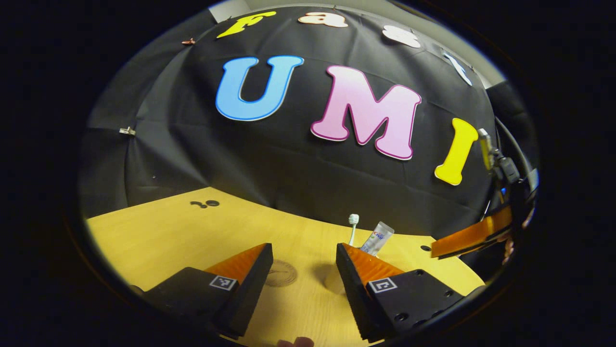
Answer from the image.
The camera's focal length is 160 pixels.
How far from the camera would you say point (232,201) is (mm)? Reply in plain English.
Looking through the camera, point (232,201) is about 547 mm away.
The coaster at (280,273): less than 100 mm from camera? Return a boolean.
False
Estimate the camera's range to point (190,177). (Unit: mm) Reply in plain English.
In this image, the depth of point (190,177) is roughly 551 mm.
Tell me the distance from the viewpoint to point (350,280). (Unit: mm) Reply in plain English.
The depth of point (350,280) is 85 mm.
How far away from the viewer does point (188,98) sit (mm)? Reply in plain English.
The range from the camera to point (188,98) is 447 mm.
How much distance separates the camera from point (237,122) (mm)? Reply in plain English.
From the look of it, point (237,122) is 476 mm from the camera.
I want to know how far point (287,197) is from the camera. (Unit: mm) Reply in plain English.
The depth at point (287,197) is 555 mm.
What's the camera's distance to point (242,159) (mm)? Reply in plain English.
The z-distance from the camera to point (242,159) is 529 mm.
